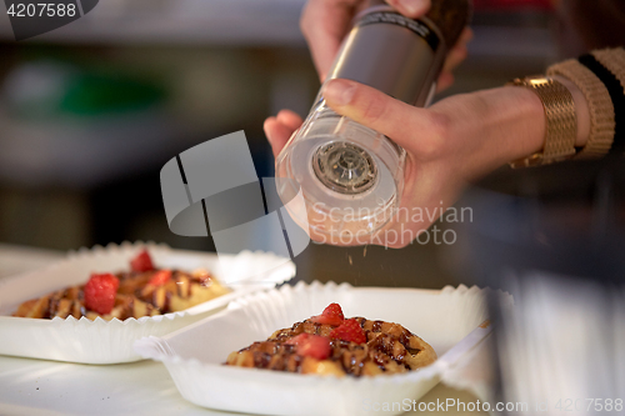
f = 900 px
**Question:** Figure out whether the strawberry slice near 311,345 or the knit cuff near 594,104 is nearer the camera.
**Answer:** The strawberry slice.

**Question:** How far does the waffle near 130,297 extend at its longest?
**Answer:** 142 mm.

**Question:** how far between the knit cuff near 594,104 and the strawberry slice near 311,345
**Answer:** 267 mm.

